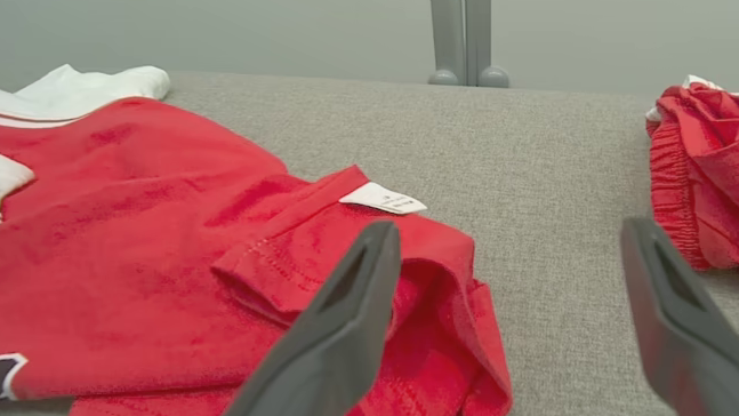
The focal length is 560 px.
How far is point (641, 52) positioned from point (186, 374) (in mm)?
555

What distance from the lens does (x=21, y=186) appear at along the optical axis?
0.322 meters

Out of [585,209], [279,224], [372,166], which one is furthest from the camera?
[372,166]

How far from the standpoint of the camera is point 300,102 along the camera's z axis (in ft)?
1.270

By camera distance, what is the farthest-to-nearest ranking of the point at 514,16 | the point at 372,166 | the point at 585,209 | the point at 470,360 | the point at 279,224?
the point at 514,16 > the point at 372,166 > the point at 585,209 > the point at 279,224 > the point at 470,360

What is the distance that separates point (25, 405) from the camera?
22.4 centimetres

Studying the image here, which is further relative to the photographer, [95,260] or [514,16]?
[514,16]

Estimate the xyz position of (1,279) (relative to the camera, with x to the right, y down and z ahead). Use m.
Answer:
(-0.142, 0.028, 0.251)

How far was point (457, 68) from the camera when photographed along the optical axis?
2.157ft

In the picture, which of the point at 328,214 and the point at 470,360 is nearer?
the point at 470,360

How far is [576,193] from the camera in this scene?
0.906 ft

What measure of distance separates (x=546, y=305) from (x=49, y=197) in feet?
0.798

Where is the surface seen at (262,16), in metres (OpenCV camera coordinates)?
(-0.122, -0.225, 0.689)

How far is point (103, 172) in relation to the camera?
0.315 metres

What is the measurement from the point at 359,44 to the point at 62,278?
502 millimetres

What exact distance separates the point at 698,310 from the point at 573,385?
129 mm

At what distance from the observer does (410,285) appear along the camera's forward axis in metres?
0.172

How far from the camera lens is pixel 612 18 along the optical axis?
552 mm

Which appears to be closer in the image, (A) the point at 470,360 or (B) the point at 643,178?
(A) the point at 470,360

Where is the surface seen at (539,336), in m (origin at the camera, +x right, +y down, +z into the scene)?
(0.066, 0.050, 0.211)

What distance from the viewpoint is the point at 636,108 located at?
348 millimetres

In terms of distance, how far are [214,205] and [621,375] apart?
170 mm

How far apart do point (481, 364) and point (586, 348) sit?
0.063m
